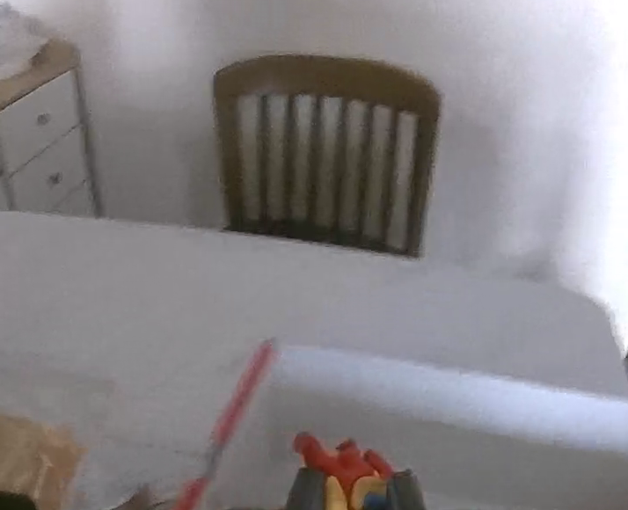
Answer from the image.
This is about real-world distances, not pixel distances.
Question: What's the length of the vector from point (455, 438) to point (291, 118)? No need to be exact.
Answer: Best guess: 102 cm.

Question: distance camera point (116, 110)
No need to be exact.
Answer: Looks like 142 cm.

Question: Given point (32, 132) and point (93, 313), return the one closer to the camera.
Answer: Point (93, 313).

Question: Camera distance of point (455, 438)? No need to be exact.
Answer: It's 39 cm away.

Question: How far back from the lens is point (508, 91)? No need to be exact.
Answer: Somewhere near 121 cm.

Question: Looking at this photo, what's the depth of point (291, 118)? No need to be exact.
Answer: Roughly 132 cm from the viewpoint.

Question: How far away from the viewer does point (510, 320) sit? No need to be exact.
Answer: Roughly 59 cm from the viewpoint.

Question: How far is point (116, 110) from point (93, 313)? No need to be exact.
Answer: Roughly 94 cm in a straight line.

